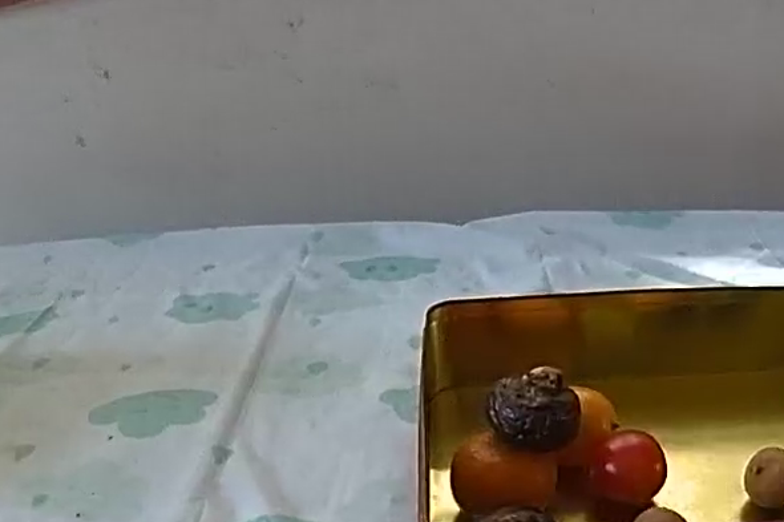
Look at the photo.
Which side should I shove the red tomato at 626,466 from, right or left, so it slides out of the frame across the more distant side edge?
Answer: right
Where should a robot be, left or right of the dark wrinkled fruit at 530,405, to push it away from the side edge of the picture it's nearest?
Answer: right
If you stood in front of the camera looking at it, would the red tomato at 626,466 be on your right?
Answer: no
